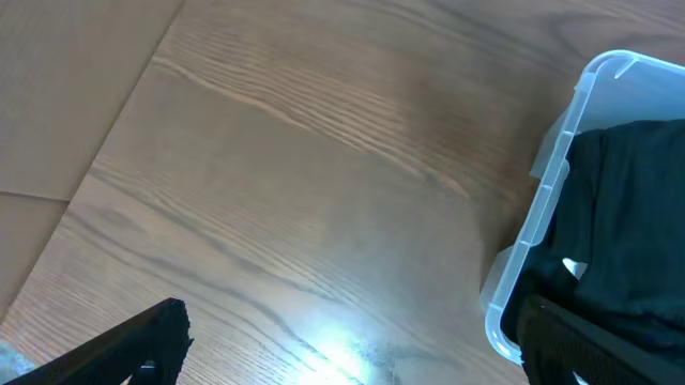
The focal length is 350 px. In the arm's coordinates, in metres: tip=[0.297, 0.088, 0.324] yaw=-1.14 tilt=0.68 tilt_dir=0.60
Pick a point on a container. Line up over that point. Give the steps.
Container: at (632, 85)
Spot straight below the gripper: (381, 278)
Gap right in the image: about 0.239 m
Gap up in the image: about 0.181 m
Image right, in the arm's axes = (cos(yaw), sin(yaw)) = (cos(-1.14), sin(-1.14)) = (0.418, -0.909)
Image up, in the arm's axes = (-sin(yaw), cos(yaw)) = (0.909, 0.418)
Move = gap right * image right + gap up * image up = 0.239 * (0.418, -0.909) + 0.181 * (0.909, 0.418) = (0.264, -0.142) m
Target = tip + move = (0.297, 0.088) + (0.264, -0.142) = (0.561, -0.054) m
Length of the move = sqrt(0.264^2 + (-0.142)^2) = 0.300 m
Already lined up (within 0.02 m)? 0.300 >= 0.02, so no
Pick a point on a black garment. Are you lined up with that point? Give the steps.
Black garment: at (617, 228)
Spot straight below the gripper: (381, 278)
Gap right in the image: about 0.235 m
Gap up in the image: about 0.052 m
Image right, in the arm's axes = (cos(yaw), sin(yaw)) = (cos(-1.14), sin(-1.14)) = (0.418, -0.909)
Image up, in the arm's axes = (-sin(yaw), cos(yaw)) = (0.909, 0.418)
Move = gap right * image right + gap up * image up = 0.235 * (0.418, -0.909) + 0.052 * (0.909, 0.418) = (0.145, -0.192) m
Target = tip + move = (0.297, 0.088) + (0.145, -0.192) = (0.442, -0.104) m
Length of the move = sqrt(0.145^2 + (-0.192)^2) = 0.241 m
Lined up (within 0.02 m)? 0.241 >= 0.02, so no
